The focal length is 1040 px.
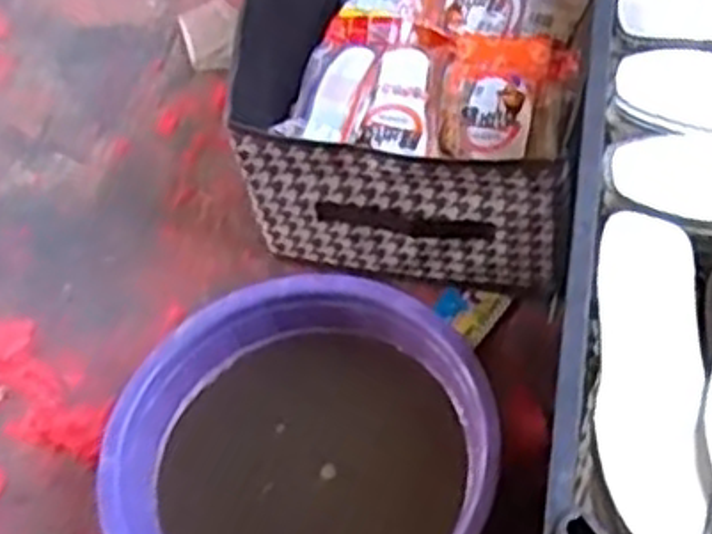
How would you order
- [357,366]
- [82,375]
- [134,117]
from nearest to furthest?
[357,366] → [82,375] → [134,117]

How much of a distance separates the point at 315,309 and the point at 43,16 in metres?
0.574

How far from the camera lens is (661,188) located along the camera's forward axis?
0.686m

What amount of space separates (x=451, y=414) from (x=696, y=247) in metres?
0.257

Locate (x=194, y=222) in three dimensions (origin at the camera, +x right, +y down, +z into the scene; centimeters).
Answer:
(-15.7, -4.3, 105.3)

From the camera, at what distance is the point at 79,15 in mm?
1228

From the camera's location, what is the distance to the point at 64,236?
1.066 m

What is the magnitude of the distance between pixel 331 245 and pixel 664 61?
0.349m

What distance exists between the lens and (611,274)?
2.134 feet

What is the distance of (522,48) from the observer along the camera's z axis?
3.217ft

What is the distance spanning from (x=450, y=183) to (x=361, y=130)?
0.580 feet

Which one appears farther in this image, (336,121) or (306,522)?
(336,121)

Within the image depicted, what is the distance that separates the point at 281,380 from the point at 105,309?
228 millimetres

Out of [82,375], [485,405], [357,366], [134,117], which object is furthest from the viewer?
[134,117]

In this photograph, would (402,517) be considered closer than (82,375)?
Yes

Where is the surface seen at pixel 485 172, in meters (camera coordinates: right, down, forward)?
(0.101, -0.073, 0.806)

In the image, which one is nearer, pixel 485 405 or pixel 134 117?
pixel 485 405

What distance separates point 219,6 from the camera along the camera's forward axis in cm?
119.1

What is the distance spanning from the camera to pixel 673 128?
0.719 metres

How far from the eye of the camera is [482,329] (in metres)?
0.925

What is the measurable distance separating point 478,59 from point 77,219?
1.408 feet

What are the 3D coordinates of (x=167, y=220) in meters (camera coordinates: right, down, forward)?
(-0.183, -0.045, 1.061)

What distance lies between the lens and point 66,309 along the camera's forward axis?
101.4 cm
